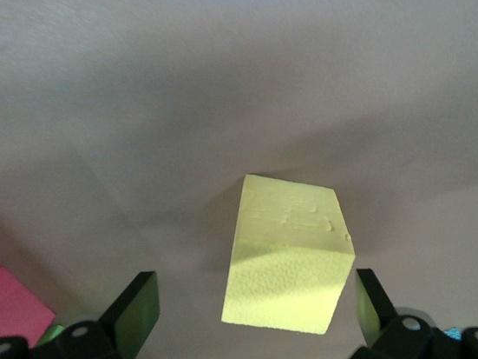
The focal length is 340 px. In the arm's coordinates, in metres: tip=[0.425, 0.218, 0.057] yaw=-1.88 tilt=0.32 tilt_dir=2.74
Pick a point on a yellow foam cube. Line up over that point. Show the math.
Yellow foam cube: pixel (293, 254)
Going straight down, the gripper lands at: (257, 272)
Error right in the picture ~ 0.018 m
Error up in the picture ~ 0.011 m
Picture right, in the arm's axes = (cos(yaw), sin(yaw)) = (cos(-1.88), sin(-1.88)) = (-0.304, -0.953)
Picture up, in the arm's axes = (-sin(yaw), cos(yaw)) = (0.953, -0.304)
Move = error right * picture right + error up * picture up = 0.018 * (-0.304, -0.953) + 0.011 * (0.953, -0.304) = (0.005, -0.020) m
Target = tip + move = (0.425, 0.218) + (0.005, -0.020) = (0.430, 0.198) m
Distance to move = sqrt(0.005**2 + (-0.020)**2) = 0.021 m
Lined up before moving (within 0.02 m)? 0.021 >= 0.02, so no
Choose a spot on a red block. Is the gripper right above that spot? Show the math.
Red block: pixel (26, 317)
Going straight down, the gripper lands at: (257, 272)
Error right in the picture ~ -0.185 m
Error up in the picture ~ -0.096 m
Picture right, in the arm's axes = (cos(yaw), sin(yaw)) = (cos(-1.88), sin(-1.88)) = (-0.304, -0.953)
Picture up, in the arm's axes = (-sin(yaw), cos(yaw)) = (0.953, -0.304)
Move = error right * picture right + error up * picture up = -0.185 * (-0.304, -0.953) + (-0.096) * (0.953, -0.304) = (-0.035, 0.205) m
Target = tip + move = (0.425, 0.218) + (-0.035, 0.205) = (0.390, 0.423) m
Distance to move = sqrt((-0.035)**2 + 0.205**2) = 0.208 m
Lined up (within 0.02 m)? 0.208 >= 0.02, so no
